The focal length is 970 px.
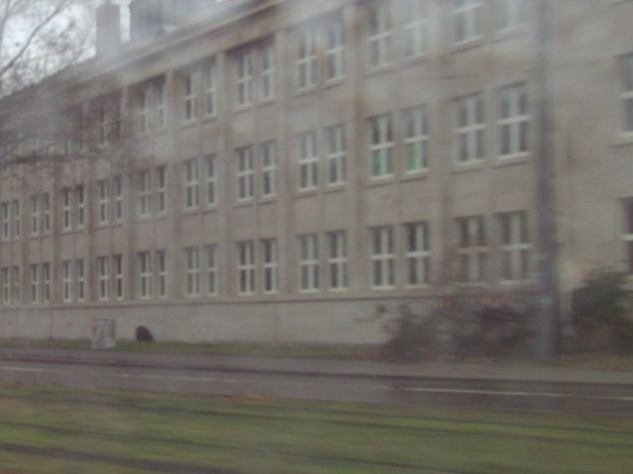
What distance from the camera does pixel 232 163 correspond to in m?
37.9

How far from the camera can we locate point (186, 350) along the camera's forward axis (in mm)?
32524

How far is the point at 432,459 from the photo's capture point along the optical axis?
8.96 meters

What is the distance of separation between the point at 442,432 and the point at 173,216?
2991cm

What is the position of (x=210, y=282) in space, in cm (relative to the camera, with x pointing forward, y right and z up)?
(3899, -423, -174)

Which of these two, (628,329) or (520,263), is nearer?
(628,329)

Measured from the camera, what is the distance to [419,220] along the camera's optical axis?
3156 cm

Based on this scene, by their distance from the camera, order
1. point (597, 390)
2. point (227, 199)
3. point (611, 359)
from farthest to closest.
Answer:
point (227, 199)
point (611, 359)
point (597, 390)

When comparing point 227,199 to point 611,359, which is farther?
point 227,199

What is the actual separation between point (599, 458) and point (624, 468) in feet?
2.41

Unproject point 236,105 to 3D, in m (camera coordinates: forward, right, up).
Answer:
(38.07, -3.12, 4.92)

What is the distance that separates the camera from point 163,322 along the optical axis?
3990cm

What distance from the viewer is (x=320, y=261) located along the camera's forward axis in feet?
113

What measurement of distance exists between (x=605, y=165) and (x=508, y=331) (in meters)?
5.91

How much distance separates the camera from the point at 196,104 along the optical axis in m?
39.4

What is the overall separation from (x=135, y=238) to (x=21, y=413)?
3006 cm

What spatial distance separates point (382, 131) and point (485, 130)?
12.9 feet

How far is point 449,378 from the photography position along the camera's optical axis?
20227 millimetres

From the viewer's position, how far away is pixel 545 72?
28.4 metres

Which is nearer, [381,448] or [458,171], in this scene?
[381,448]

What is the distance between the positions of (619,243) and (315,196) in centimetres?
1099

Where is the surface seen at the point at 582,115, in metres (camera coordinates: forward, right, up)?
(27.62, 6.60, 3.00)

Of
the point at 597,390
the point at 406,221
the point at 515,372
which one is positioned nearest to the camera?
the point at 597,390
